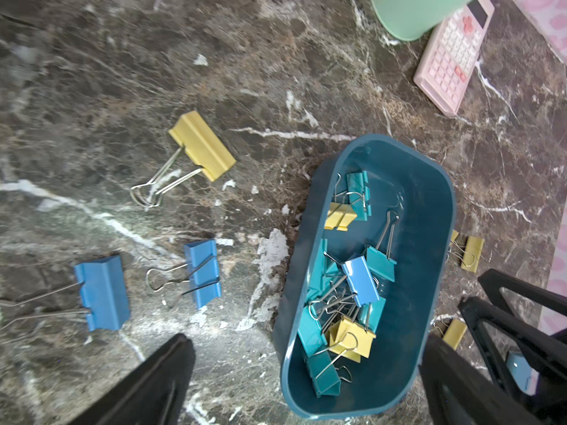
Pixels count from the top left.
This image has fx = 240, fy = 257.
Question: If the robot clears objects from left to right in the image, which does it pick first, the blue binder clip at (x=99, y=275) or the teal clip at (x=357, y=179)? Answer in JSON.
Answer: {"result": "the blue binder clip"}

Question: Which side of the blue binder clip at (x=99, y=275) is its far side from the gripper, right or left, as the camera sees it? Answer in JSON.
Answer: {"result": "left"}

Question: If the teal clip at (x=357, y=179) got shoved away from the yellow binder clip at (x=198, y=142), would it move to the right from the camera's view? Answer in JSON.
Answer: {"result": "yes"}

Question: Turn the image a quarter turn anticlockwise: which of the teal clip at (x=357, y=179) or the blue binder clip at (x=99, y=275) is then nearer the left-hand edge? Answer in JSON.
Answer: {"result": "the teal clip"}

